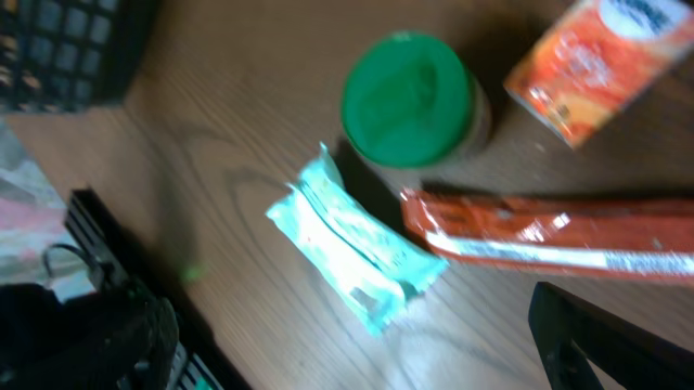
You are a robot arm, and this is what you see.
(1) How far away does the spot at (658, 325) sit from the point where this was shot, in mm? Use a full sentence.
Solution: The depth of the spot at (658, 325) is 190 mm.
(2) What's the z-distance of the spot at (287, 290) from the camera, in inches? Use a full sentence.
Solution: Seen from the camera, the spot at (287, 290) lies at a depth of 12.6 in.
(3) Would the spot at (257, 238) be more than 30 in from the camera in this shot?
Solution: no
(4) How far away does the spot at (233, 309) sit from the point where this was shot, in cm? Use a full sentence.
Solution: Seen from the camera, the spot at (233, 309) lies at a depth of 35.9 cm.
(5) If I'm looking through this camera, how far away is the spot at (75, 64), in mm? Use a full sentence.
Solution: The spot at (75, 64) has a depth from the camera of 359 mm.
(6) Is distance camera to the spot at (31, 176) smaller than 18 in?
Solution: no
